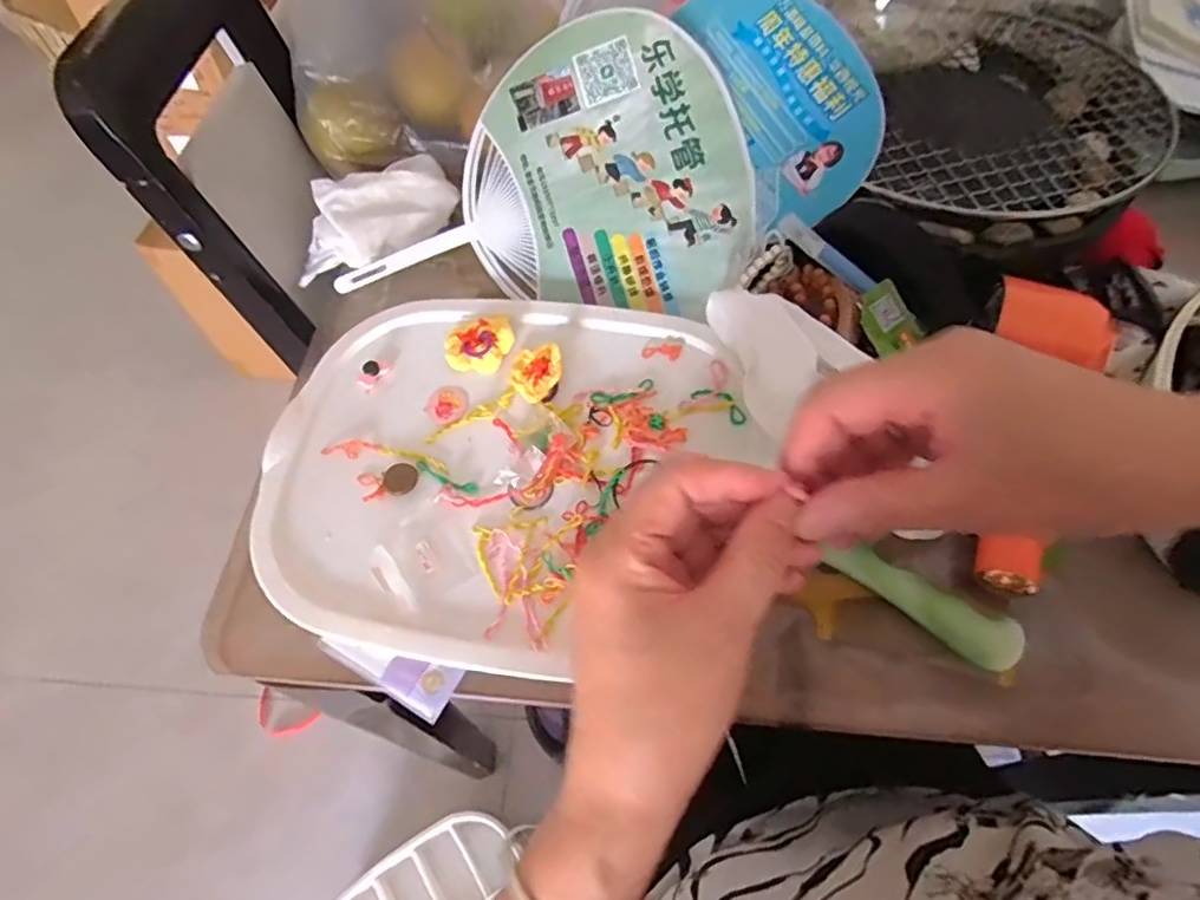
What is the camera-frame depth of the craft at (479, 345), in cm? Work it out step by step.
Edge pixels: (444, 343), (514, 343)
Physical size across the line of sight ≈ 4.7 cm
Size in the image = 514 − 444 = 70 px
Focal length ≈ 660 px
Depth = focal length × physical size ÷ size in the image = 660 × 4.7 ÷ 70 = 44.3 cm
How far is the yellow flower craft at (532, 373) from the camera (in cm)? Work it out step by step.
Edge pixels: (539, 346), (539, 403)
Physical size across the line of sight ≈ 3.7 cm
Size in the image = 403 − 346 = 57 px
Depth = focal length × physical size ÷ size in the image = 660 × 3.7 ÷ 57 = 42.8 cm
